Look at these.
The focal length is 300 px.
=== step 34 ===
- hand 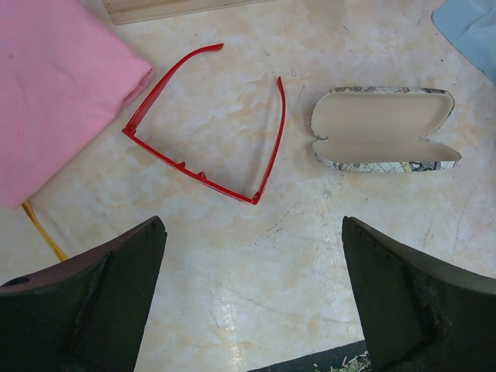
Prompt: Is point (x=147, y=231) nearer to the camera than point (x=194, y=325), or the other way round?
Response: Point (x=147, y=231)

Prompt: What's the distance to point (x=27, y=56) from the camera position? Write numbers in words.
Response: Twenty-nine centimetres

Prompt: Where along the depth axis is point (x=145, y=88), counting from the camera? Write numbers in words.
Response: Thirty-two centimetres

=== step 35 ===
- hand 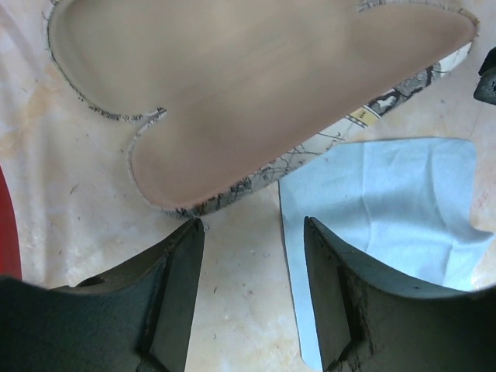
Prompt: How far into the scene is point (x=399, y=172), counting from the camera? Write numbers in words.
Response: Eighteen centimetres

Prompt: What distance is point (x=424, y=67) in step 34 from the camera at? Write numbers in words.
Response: Thirty-eight centimetres

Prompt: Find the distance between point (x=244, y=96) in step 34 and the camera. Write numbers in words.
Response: Thirty-four centimetres

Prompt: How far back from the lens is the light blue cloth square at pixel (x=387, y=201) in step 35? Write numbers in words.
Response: Eighteen centimetres

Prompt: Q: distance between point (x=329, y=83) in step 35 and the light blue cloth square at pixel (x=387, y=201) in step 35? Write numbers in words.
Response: Eight centimetres

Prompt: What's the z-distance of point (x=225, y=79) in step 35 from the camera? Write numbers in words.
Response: Fifteen centimetres

